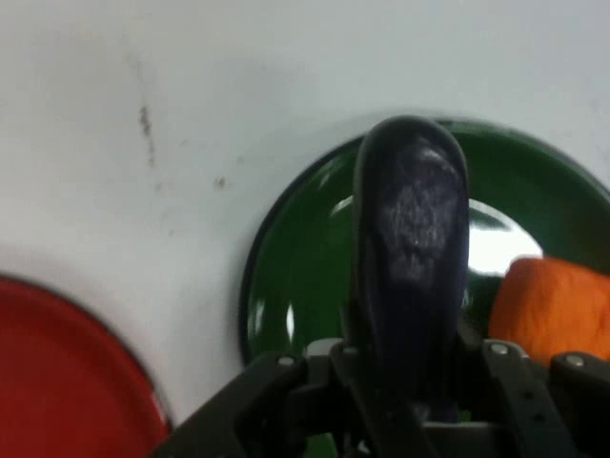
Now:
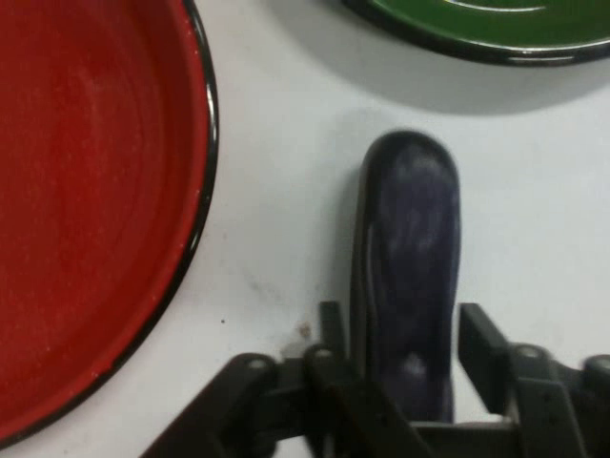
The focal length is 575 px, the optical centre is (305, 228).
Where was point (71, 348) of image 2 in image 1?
out of view
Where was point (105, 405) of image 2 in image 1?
out of view
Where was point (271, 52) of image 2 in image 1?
out of view
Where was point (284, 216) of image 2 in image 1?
out of view
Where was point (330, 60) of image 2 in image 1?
out of view
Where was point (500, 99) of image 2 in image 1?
out of view
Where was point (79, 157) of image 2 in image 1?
out of view
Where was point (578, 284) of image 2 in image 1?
out of view
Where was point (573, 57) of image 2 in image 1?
out of view
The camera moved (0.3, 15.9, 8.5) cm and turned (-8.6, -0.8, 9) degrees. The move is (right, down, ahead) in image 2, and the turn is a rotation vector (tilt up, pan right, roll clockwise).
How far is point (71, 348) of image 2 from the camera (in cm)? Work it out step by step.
In image 1: out of view, so can't triangulate
Depth by eye: about 22.9 cm
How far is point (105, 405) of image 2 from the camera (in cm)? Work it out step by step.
In image 1: out of view, so can't triangulate
Depth by eye: about 23.6 cm
